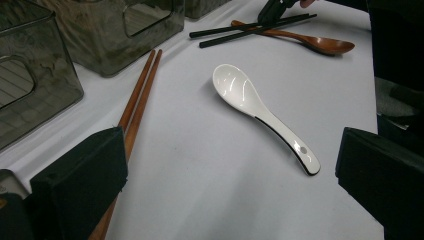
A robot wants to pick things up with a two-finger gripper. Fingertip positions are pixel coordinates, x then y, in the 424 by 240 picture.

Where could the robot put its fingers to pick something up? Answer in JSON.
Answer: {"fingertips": [[246, 131], [274, 109]]}

